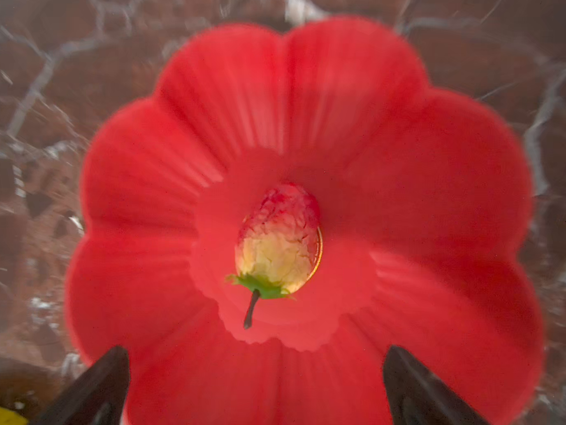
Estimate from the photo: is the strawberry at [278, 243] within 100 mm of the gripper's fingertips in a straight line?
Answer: yes
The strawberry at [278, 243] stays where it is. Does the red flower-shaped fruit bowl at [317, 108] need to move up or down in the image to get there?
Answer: down
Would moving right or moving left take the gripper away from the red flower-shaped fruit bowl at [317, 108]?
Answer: left
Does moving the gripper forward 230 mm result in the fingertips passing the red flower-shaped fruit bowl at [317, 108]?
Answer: yes
